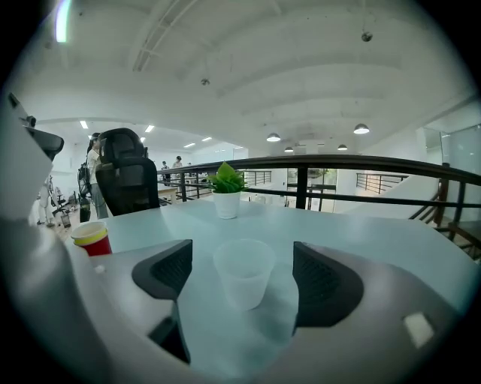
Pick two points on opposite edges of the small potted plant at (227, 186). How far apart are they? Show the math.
Real size ≈ 19.4 cm
Endpoints: (222, 164), (235, 216)
Size in the image = √((235 − 222)² + (216 − 164)²) = 54 px
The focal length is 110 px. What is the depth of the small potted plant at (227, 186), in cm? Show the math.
Depth = focal length × real size / size in the image = 110 × 19.4 / 54 = 39.5 cm
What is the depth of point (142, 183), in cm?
45.1
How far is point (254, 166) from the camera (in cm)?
80.6
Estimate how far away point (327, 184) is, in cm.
538.7
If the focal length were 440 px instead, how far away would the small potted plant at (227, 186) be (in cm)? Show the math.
Depth = focal length × real size / size in the image = 440 × 19.4 / 54 = 158.1 cm
